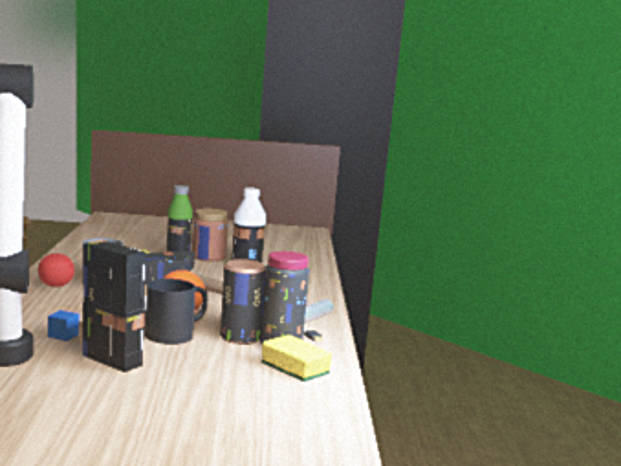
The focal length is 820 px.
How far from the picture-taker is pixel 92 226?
6.435 ft

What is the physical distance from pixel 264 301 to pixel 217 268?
1.514 feet

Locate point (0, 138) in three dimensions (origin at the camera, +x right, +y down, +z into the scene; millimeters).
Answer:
(-427, -130, 1098)

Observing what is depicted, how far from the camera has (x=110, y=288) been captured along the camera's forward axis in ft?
3.599

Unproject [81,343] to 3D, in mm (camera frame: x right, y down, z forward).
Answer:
(-346, 167, 1197)

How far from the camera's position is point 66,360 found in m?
1.131

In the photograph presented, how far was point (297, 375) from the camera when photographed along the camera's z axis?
1144 millimetres

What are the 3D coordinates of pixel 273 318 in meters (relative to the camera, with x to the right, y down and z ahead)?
(-0.056, 0.129, 1.225)

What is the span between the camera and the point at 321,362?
1.154 metres

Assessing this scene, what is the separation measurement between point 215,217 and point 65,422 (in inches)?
31.97

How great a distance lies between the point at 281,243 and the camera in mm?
1952

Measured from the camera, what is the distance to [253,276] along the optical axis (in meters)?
1.235

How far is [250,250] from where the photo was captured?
1653 mm

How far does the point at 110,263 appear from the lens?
42.90 inches
